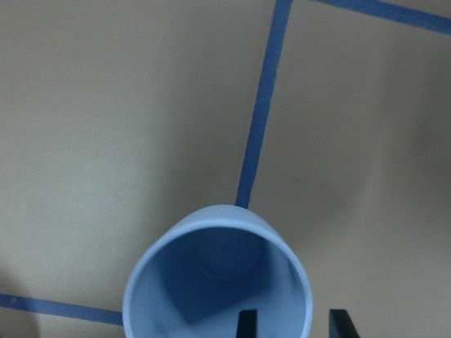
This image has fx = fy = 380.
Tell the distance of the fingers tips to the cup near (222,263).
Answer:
The cup near (222,263) sits 0.107 metres from the gripper's fingertips.
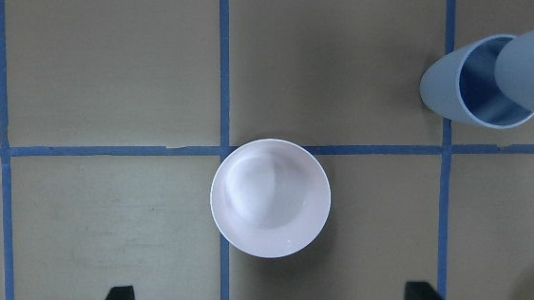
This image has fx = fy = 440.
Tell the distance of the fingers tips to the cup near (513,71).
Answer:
The cup near (513,71) sits 0.292 metres from the gripper's fingertips.
